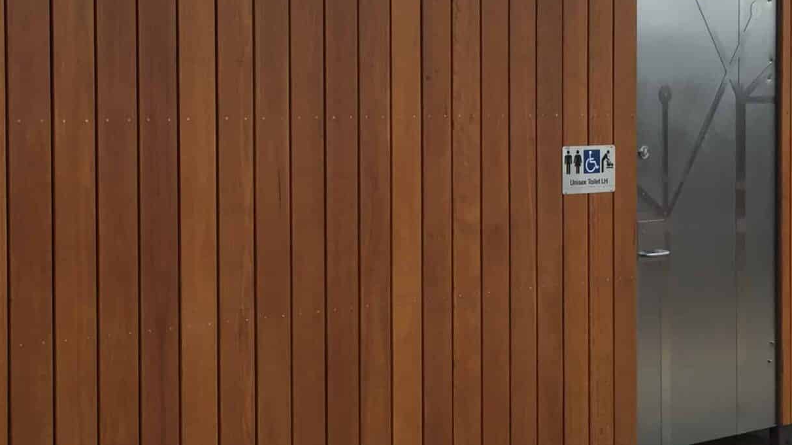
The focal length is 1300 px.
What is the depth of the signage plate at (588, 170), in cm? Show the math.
Opposite edges: (561, 170), (615, 170)
True size: about 21.9 cm
Size in pixels = 615 - 561 = 54 px
Distance from the camera = focal length * true size / size in pixels = 1300 * 21.9 / 54 = 527.2 cm
